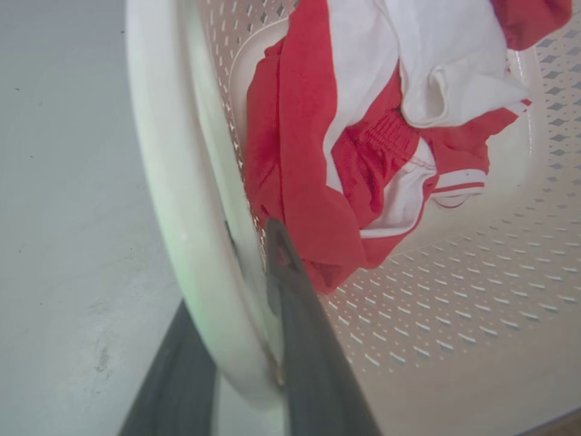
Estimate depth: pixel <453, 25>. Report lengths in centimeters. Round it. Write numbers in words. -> seventeen centimetres
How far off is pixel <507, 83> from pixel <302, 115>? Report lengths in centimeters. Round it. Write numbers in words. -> fourteen centimetres
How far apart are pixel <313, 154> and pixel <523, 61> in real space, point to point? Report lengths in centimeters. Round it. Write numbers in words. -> twenty-four centimetres
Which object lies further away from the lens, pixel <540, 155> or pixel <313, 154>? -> pixel <540, 155>
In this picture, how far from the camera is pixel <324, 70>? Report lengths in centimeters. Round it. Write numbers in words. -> sixteen centimetres
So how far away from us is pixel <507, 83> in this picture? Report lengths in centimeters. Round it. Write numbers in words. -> twenty centimetres
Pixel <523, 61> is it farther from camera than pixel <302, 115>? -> yes
